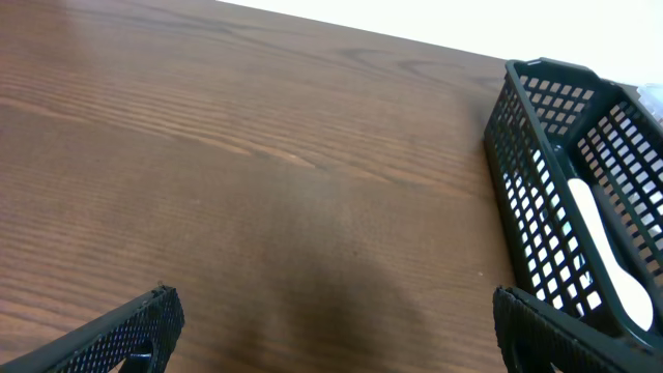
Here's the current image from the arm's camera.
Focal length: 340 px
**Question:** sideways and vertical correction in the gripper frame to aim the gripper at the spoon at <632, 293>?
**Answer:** 23.5 centimetres to the right, 11.8 centimetres down

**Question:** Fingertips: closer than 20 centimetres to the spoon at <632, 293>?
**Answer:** No

